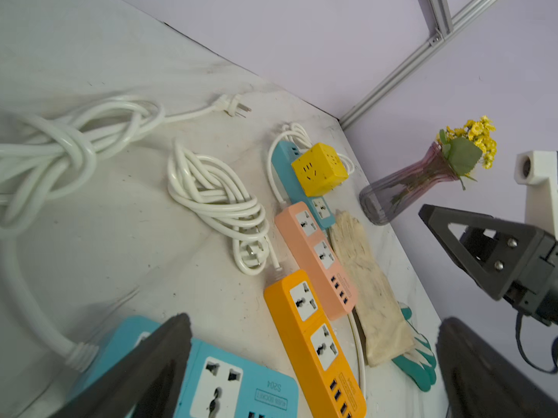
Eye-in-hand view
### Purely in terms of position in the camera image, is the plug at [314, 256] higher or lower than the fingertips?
higher

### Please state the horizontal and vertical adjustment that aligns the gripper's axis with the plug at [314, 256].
left 0.4 centimeters, down 15.5 centimeters

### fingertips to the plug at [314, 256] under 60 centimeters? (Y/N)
Y

